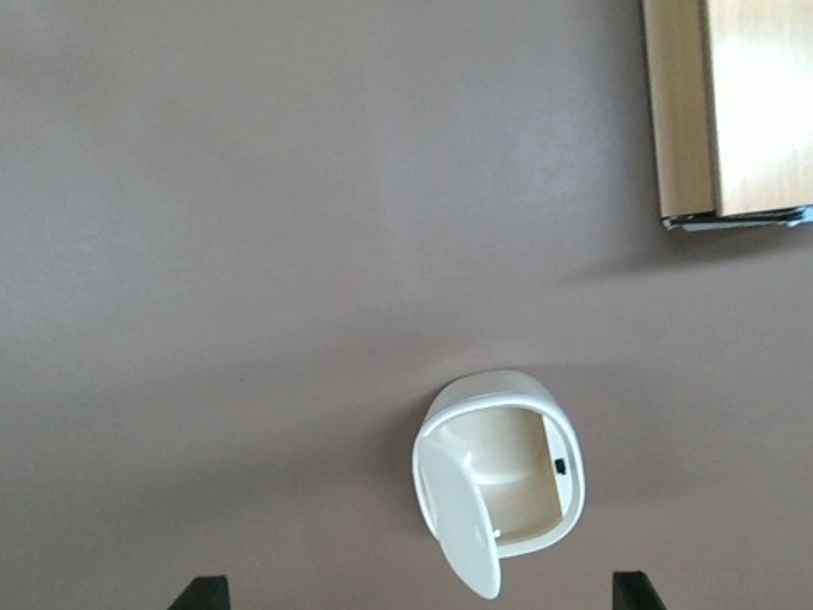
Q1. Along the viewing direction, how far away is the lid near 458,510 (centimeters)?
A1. 51.5 cm

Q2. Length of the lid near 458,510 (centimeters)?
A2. 11.4 cm

